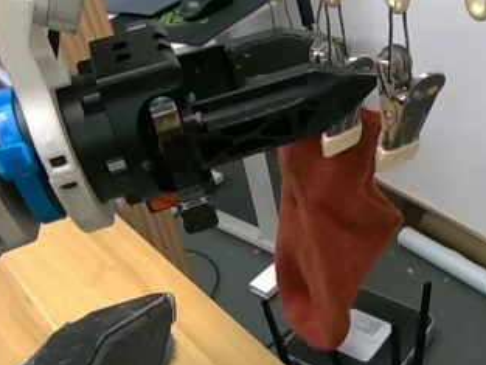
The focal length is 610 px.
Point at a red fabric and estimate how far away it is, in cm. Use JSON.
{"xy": [337, 219], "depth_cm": 31.0}
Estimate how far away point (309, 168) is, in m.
0.28
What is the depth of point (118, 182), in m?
0.22
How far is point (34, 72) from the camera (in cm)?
19.8
